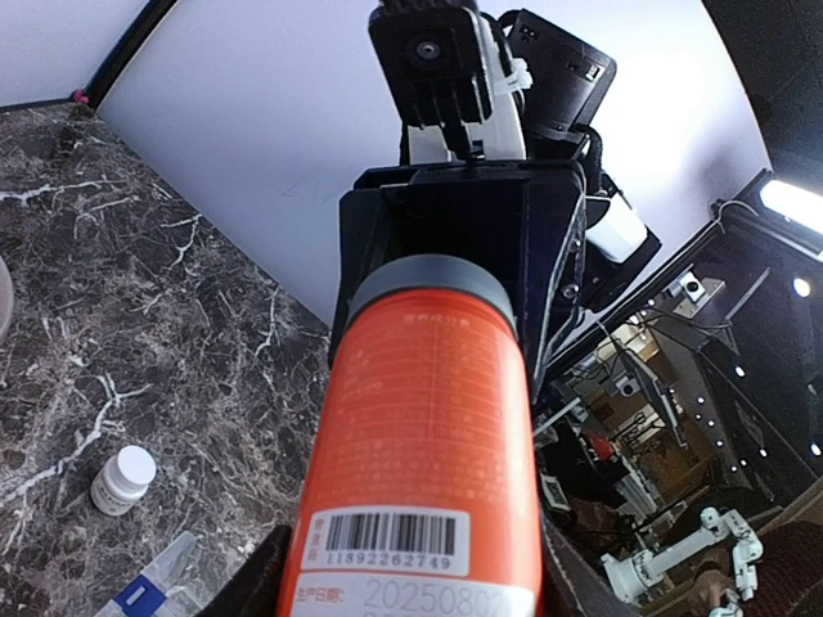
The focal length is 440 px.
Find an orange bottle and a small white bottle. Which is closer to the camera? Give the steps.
Orange bottle: pixel (418, 523), depth ≈ 6.3 cm
Small white bottle: pixel (126, 474), depth ≈ 22.9 cm
Compare the depths: 6.3 < 22.9
Closer to the camera: orange bottle
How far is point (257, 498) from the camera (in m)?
0.376
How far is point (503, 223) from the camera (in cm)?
16.7
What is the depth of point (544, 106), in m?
0.205
